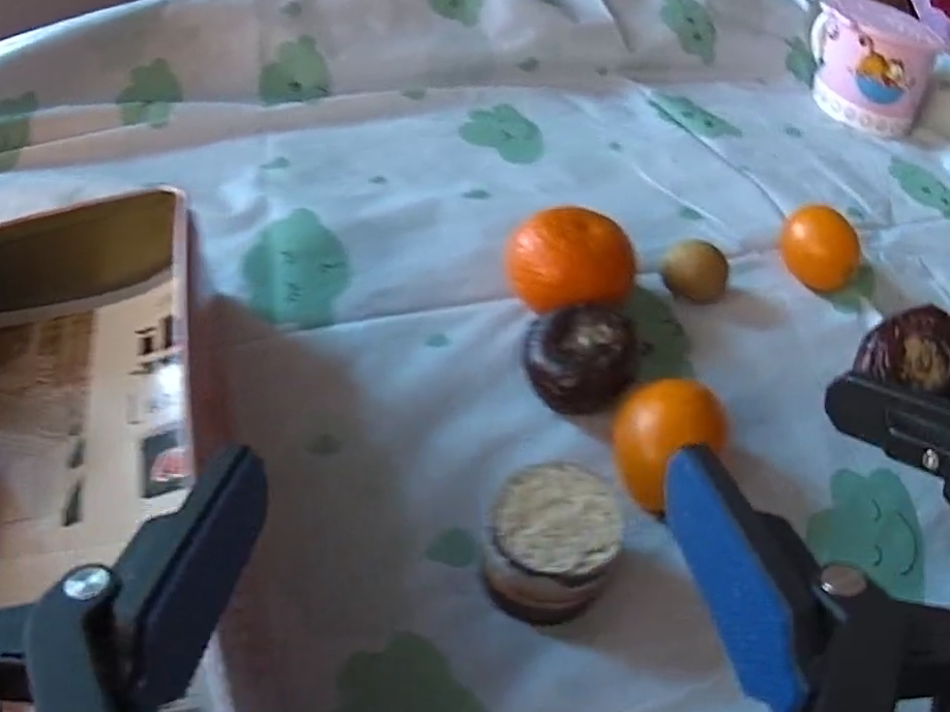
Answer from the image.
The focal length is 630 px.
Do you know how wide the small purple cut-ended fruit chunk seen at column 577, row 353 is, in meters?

0.036 m

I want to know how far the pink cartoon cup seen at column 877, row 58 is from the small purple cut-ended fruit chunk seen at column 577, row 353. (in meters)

0.351 m

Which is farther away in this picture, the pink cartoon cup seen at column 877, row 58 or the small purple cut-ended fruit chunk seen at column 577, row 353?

the pink cartoon cup

